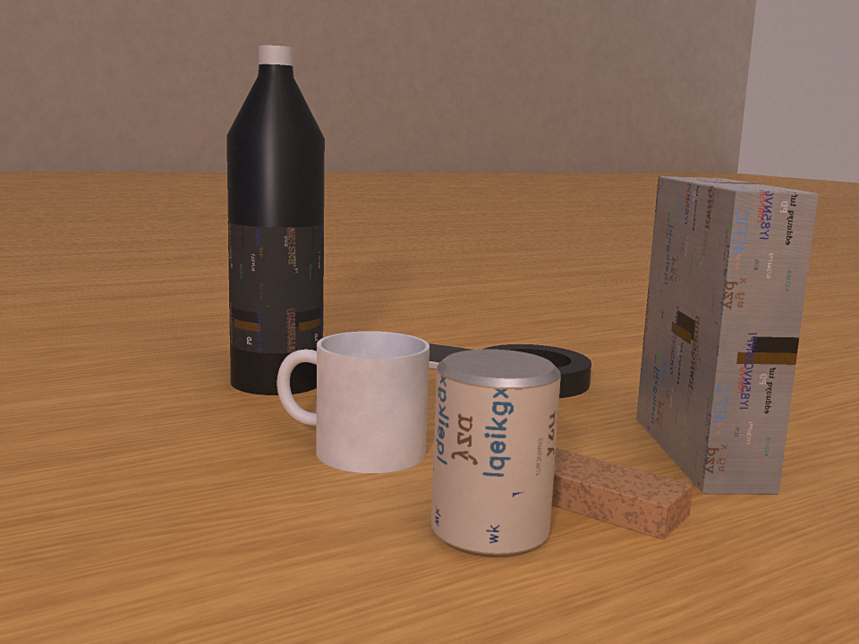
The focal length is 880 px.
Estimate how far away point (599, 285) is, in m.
1.439
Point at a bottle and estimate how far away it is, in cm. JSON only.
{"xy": [275, 230], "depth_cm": 77.4}
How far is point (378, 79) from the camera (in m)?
4.406
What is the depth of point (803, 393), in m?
0.874
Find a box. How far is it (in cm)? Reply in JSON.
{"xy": [619, 495], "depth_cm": 56.0}
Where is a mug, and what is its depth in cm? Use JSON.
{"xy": [365, 400], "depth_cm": 62.4}
